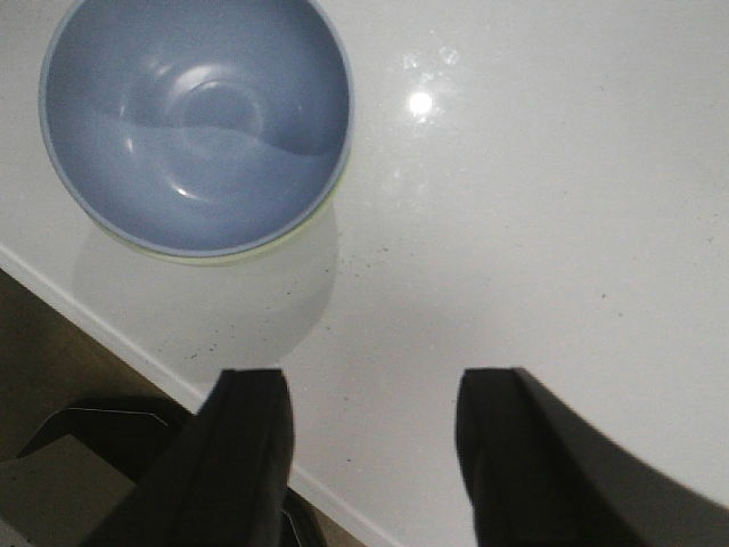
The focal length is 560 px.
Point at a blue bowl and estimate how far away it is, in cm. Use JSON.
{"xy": [195, 120], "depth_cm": 31.0}
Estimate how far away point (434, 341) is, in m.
0.30
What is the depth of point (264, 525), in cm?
8.3
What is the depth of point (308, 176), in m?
0.30
